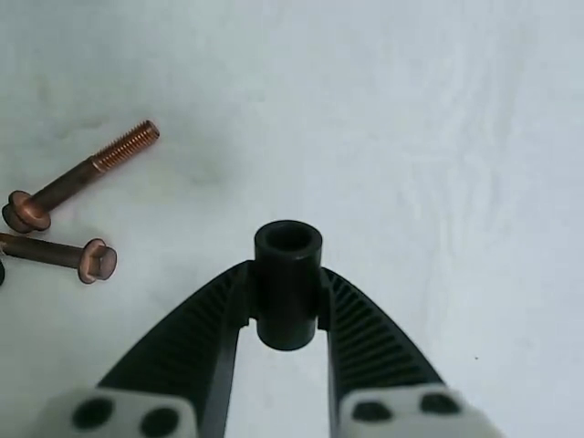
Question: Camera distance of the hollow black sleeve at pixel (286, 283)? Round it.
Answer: About 12 cm.

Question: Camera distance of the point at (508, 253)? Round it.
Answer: About 19 cm.

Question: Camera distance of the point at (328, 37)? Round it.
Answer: About 18 cm.

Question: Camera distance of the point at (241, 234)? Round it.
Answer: About 19 cm.

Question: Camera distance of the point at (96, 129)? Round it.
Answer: About 18 cm.

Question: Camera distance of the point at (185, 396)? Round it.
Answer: About 8 cm.

